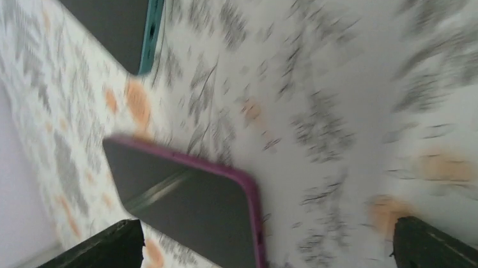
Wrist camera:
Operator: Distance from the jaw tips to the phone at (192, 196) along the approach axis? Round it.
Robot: 2 in along the approach axis.
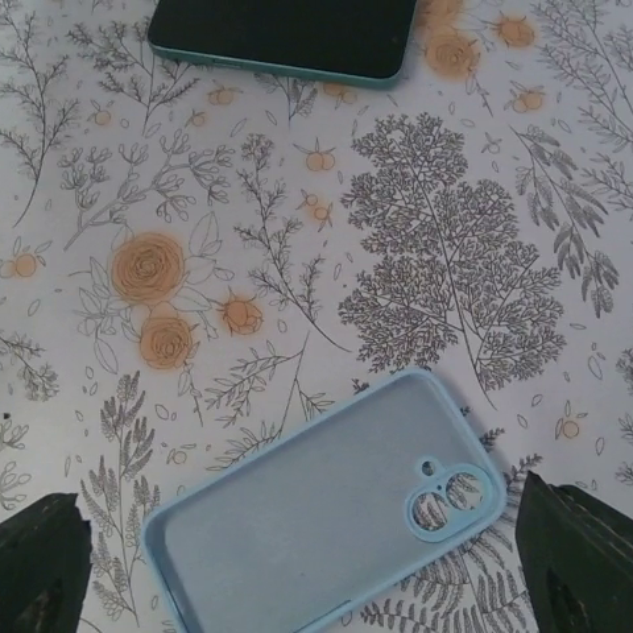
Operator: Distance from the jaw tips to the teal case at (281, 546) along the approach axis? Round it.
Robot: 4 in along the approach axis.
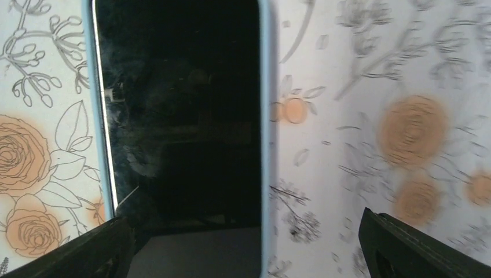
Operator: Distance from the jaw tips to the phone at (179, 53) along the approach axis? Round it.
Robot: 2 in along the approach axis.
